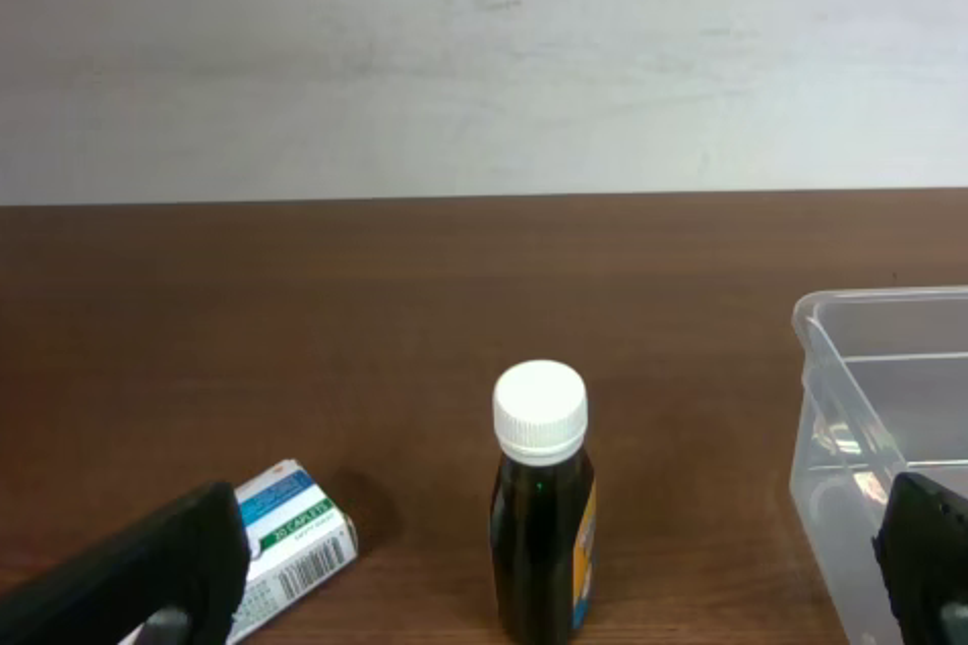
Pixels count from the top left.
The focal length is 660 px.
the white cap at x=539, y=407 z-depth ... 208 mm.
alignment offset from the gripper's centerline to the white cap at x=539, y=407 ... Left by 9 mm, then down by 56 mm.
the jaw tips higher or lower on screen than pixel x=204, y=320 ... Lower.
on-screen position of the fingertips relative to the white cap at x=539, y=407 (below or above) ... Below.
